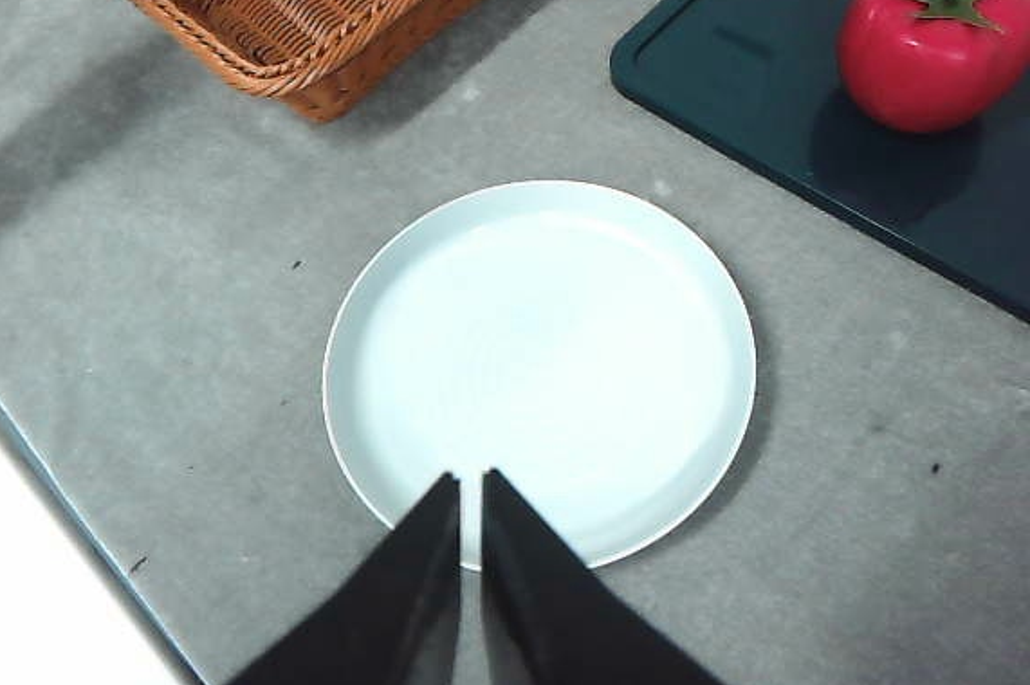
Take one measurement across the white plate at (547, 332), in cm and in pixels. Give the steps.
True size ≈ 18.5 cm
Edge pixels: (323, 377), (754, 371)
Apparent size = √((754 − 323)² + (377 − 371)²) = 431 px
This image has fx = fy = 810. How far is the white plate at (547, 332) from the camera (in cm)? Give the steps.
Depth = focal length × true size / apparent size = 810 × 18.5 / 431 = 34.8 cm
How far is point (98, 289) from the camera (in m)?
0.438
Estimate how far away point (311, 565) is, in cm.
34.2
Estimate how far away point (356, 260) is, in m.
0.414
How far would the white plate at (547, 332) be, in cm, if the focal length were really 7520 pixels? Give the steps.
Depth = focal length × true size / apparent size = 7520 × 18.5 / 431 = 322.8 cm
